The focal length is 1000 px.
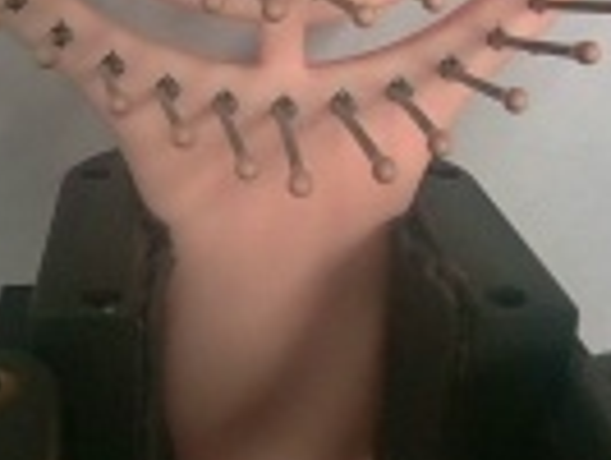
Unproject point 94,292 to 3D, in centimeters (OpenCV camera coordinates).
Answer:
(-1.6, 0.5, 7.4)

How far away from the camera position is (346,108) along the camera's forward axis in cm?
8.6

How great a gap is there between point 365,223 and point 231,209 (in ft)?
0.04

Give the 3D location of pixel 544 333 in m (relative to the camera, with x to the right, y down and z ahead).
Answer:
(0.017, 0.007, 0.076)

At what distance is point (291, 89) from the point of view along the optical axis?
85 mm

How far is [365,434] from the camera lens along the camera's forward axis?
93mm

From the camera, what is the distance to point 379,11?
0.273ft

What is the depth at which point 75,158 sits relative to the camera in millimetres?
123

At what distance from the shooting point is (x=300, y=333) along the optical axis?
90 mm

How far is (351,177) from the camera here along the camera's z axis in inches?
3.50

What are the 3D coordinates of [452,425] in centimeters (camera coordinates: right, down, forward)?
(1.1, 1.5, 7.7)

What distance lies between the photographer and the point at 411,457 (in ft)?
0.28

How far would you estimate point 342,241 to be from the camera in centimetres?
9.0
